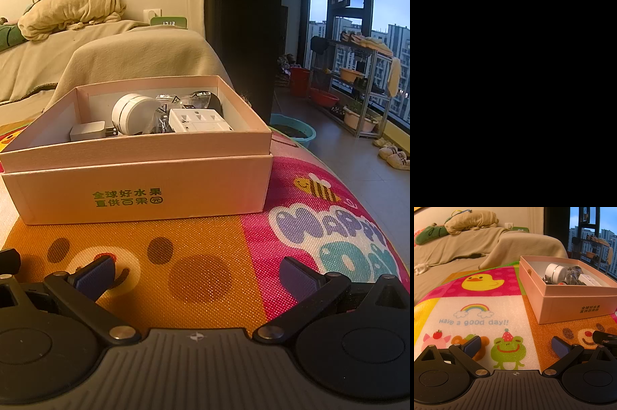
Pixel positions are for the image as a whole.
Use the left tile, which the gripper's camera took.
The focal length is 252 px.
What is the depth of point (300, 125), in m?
1.402
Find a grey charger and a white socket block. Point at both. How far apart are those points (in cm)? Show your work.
Grey charger: at (87, 132), depth ≈ 26.7 cm
White socket block: at (198, 120), depth ≈ 21.7 cm
Offset in the image plane ≈ 13.0 cm
Depth offset = 26.7 − 21.7 = 5.0 cm
Straight-line distance = √(offset in the image plane² + depth offset²) = √(13.0² + 5.0²) = 13.9 cm
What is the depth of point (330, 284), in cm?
7.6
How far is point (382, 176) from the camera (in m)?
1.279
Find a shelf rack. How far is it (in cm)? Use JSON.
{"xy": [358, 83], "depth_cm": 157.8}
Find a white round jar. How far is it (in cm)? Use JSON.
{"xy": [132, 114], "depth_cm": 25.1}
